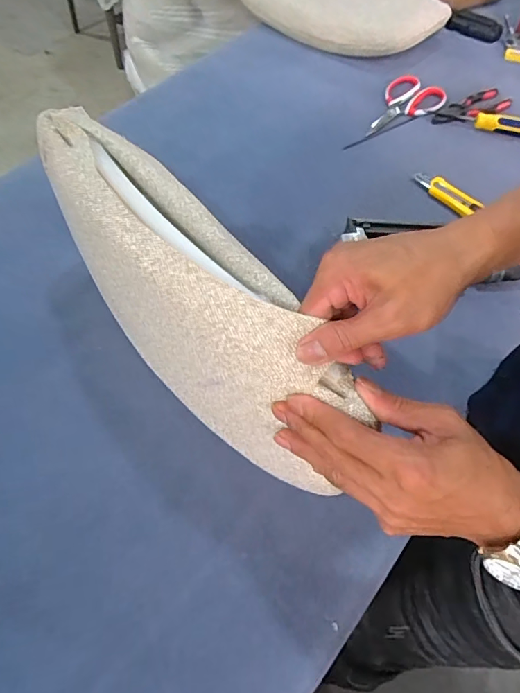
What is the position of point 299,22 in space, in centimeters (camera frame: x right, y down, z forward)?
(7.7, -63.9, 88.5)

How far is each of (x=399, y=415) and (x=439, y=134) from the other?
2.173ft

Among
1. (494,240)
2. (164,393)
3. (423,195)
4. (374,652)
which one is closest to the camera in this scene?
(494,240)

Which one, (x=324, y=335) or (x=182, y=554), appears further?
(x=182, y=554)

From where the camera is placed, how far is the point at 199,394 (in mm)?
419

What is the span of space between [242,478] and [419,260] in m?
0.296

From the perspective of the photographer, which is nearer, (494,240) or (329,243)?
(494,240)

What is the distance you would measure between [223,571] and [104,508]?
0.438 feet

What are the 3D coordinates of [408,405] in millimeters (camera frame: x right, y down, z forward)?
(95, 38, 288)

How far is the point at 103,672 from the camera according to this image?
14.74 inches

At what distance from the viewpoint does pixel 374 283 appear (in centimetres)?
26.4

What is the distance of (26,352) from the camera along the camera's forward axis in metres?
0.540

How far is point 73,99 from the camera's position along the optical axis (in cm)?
239.5

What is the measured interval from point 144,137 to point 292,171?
24.4 centimetres

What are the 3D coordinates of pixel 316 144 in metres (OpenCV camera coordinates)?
(0.096, -0.343, 0.762)

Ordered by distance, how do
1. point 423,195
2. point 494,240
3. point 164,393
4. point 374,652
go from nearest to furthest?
1. point 494,240
2. point 164,393
3. point 374,652
4. point 423,195

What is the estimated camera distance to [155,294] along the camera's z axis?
338 millimetres

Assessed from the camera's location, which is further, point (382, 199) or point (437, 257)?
point (382, 199)

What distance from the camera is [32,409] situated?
0.506 meters

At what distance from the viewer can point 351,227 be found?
613 mm

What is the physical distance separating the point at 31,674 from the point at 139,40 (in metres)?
1.926

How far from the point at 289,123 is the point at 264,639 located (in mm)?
771

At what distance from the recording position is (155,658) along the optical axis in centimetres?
38.1
